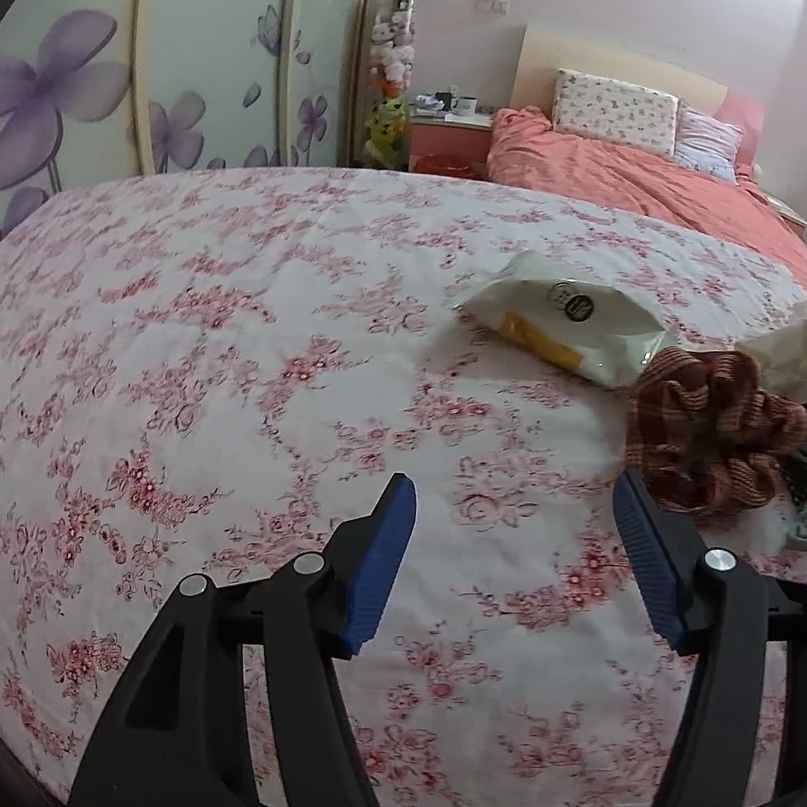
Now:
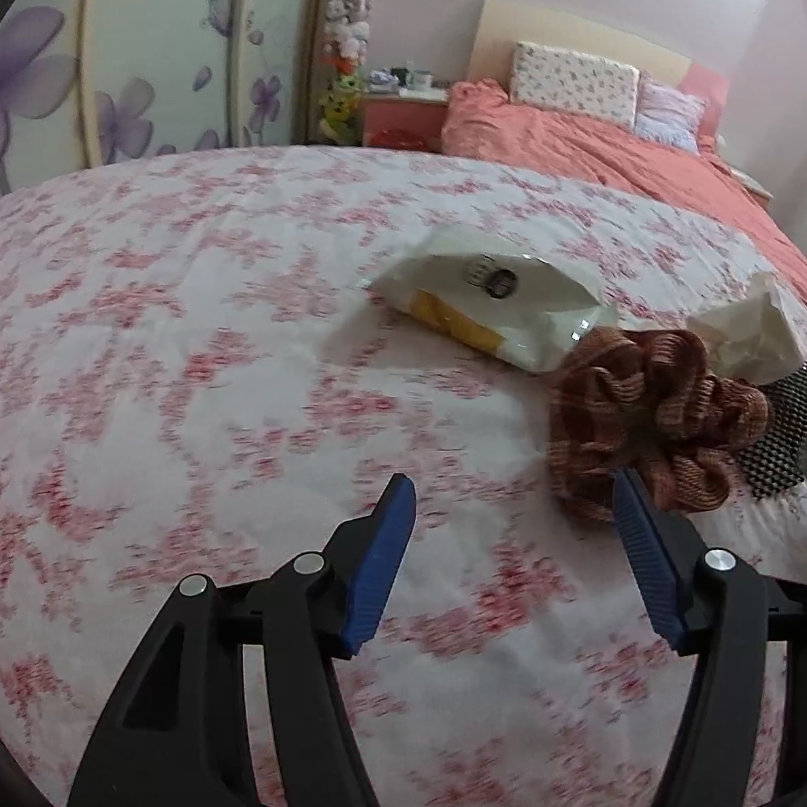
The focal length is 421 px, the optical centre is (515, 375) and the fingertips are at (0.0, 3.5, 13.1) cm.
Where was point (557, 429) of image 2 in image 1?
[634, 434]
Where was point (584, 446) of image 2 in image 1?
[658, 448]
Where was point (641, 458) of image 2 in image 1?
[703, 460]
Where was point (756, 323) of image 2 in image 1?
[797, 348]
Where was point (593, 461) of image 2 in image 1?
[665, 461]
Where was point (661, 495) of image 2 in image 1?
[720, 492]
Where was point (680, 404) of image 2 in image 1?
[737, 413]
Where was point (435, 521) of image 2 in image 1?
[527, 511]
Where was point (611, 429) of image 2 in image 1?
[679, 434]
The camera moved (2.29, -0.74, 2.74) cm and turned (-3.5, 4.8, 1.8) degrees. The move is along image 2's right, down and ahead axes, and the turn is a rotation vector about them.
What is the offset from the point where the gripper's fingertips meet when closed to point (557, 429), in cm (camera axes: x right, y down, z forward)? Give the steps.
Same point in image 1: (634, 434)
Lens distortion: too large to triangulate
Estimated depth ~ 16.8 cm
Right of the camera = (x - centre x) * depth / focal length = (557 - 515) * 16.8 / 421 = 1.7 cm
Down from the camera = (y - centre y) * depth / focal length = (429 - 375) * 16.8 / 421 = 2.2 cm
From the fingertips = (right, down, depth) - fingertips = (1.7, 2.2, 16.8) - (0.0, 3.5, 13.1) = (1.7, -1.3, 3.7) cm
Between the fingers? no
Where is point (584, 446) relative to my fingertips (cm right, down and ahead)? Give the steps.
Same point in image 1: (658, 448)
Lens distortion: too large to triangulate
Estimated depth ~ 15.6 cm
Right of the camera = (x - centre x) * depth / focal length = (584 - 515) * 15.6 / 421 = 2.6 cm
Down from the camera = (y - centre y) * depth / focal length = (446 - 375) * 15.6 / 421 = 2.6 cm
From the fingertips = (right, down, depth) - fingertips = (2.6, 2.6, 15.6) - (0.0, 3.5, 13.1) = (2.6, -0.9, 2.5) cm
Between the fingers? no
